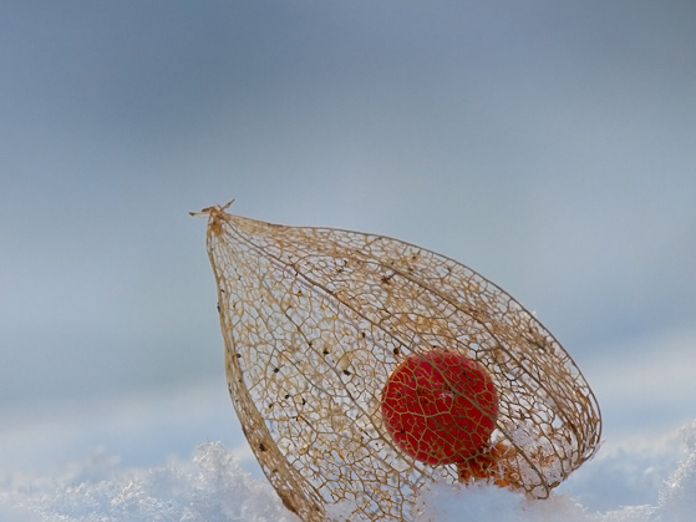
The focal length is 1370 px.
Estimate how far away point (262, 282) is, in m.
0.151
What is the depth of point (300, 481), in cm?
15.2
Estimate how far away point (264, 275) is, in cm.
15.1
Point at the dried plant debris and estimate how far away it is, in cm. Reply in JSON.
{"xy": [389, 373], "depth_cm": 15.0}
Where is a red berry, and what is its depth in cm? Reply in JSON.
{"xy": [440, 406], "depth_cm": 14.9}
